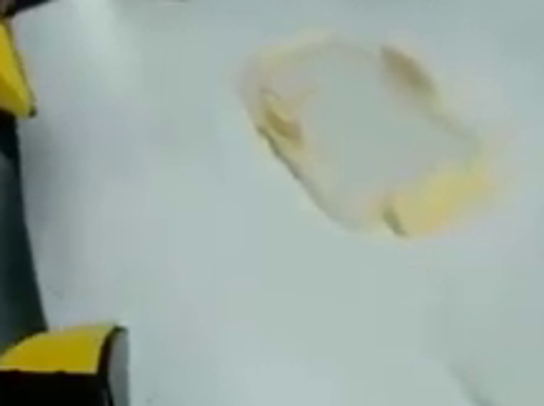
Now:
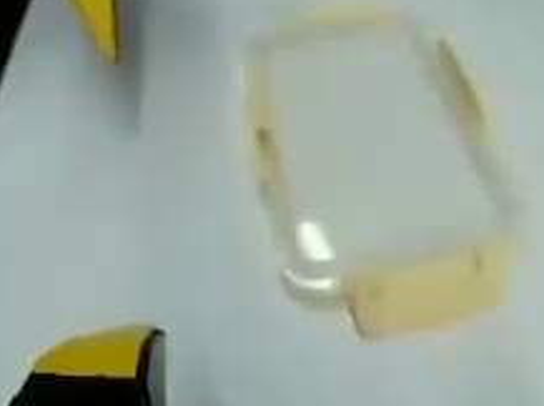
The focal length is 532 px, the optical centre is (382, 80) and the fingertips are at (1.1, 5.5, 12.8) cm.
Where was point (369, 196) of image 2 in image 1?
[375, 155]
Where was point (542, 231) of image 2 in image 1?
[507, 155]
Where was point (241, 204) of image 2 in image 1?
[282, 180]
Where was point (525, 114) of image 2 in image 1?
[471, 88]
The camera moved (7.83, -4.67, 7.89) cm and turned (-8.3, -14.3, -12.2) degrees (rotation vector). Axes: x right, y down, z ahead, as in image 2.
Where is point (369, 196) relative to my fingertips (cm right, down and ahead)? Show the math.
Same point in image 1: (375, 155)
Lens distortion: small
Corrected for the turn = (375, 155) rotated by (8.3, 14.3, 12.2) degrees = (501, 90)
Disparity in x = 501 - 369 = 132 px
Pixels from centre = 501 - 382 = 119 px
Depth = (focal length × move right - pixels from centre × move ahead) / disparity = (532 × 7.83 - 119 × 7.89) / 132 = (4165.56 - 938.91) / 132 = 3226.65 / 132 = 24.4 cm
Right of the camera ≈ -0.6 cm
Down from the camera ≈ 5.5 cm
Offset = (right, down, depth) - fingertips = (-0.6, 5.5, 24.4) - (1.1, 5.5, 12.8) = (-1.7, 0.0, 11.6) cm
Between the fingers? no
